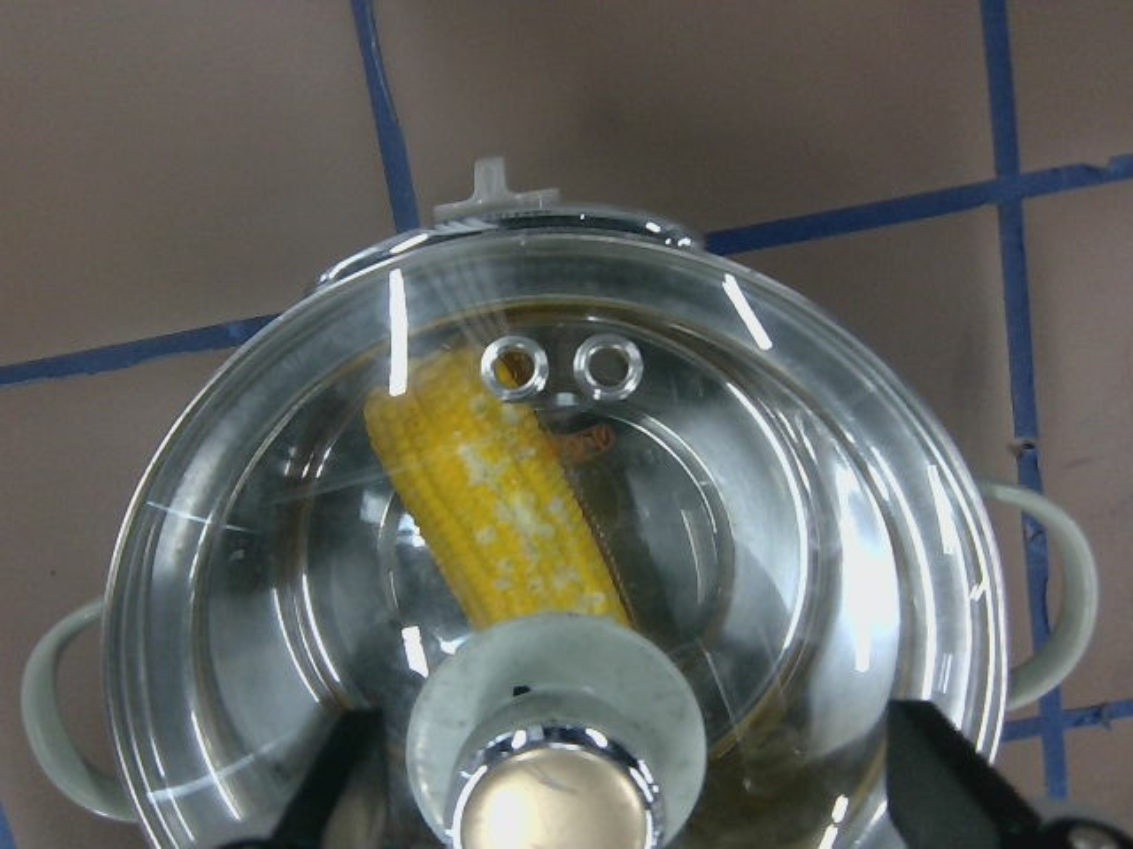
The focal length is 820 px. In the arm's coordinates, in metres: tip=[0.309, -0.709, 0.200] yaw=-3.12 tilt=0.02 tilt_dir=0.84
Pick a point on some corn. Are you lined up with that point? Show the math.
Corn: pixel (470, 460)
Spot straight below the gripper: (626, 675)
Offset right in the picture: about -0.043 m
Offset up in the picture: about 0.038 m
Picture right, in the arm's axes = (cos(yaw), sin(yaw)) = (cos(-3.12), sin(-3.12)) = (-1.000, -0.022)
Picture up, in the arm's axes = (-sin(yaw), cos(yaw)) = (0.022, -1.000)
Move = offset right * picture right + offset up * picture up = -0.043 * (-1.000, -0.022) + 0.038 * (0.022, -1.000) = (0.044, -0.037) m
Target = tip + move = (0.309, -0.709) + (0.044, -0.037) = (0.353, -0.746) m
Length of the move = sqrt(0.044^2 + (-0.037)^2) = 0.057 m
Lined up (within 0.02 m)? 0.057 >= 0.02, so no
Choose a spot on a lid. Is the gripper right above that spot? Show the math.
Lid: pixel (537, 411)
Spot straight below the gripper: (626, 675)
Offset right in the picture: about -0.023 m
Offset up in the picture: about 0.052 m
Picture right, in the arm's axes = (cos(yaw), sin(yaw)) = (cos(-3.12), sin(-3.12)) = (-1.000, -0.022)
Picture up, in the arm's axes = (-sin(yaw), cos(yaw)) = (0.022, -1.000)
Move = offset right * picture right + offset up * picture up = -0.023 * (-1.000, -0.022) + 0.052 * (0.022, -1.000) = (0.024, -0.051) m
Target = tip + move = (0.309, -0.709) + (0.024, -0.051) = (0.333, -0.760) m
Length of the move = sqrt(0.024^2 + (-0.051)^2) = 0.056 m
Lined up (within 0.02 m)? 0.056 >= 0.02, so no
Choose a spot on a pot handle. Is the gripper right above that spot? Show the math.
Pot handle: pixel (96, 791)
Spot straight below the gripper: (626, 675)
Offset right in the picture: about -0.155 m
Offset up in the picture: about -0.056 m
Picture right, in the arm's axes = (cos(yaw), sin(yaw)) = (cos(-3.12), sin(-3.12)) = (-1.000, -0.022)
Picture up, in the arm's axes = (-sin(yaw), cos(yaw)) = (0.022, -1.000)
Move = offset right * picture right + offset up * picture up = -0.155 * (-1.000, -0.022) + (-0.056) * (0.022, -1.000) = (0.154, 0.059) m
Target = tip + move = (0.309, -0.709) + (0.154, 0.059) = (0.463, -0.650) m
Length of the move = sqrt(0.154^2 + 0.059^2) = 0.165 m
Lined up (within 0.02 m)? 0.165 >= 0.02, so no
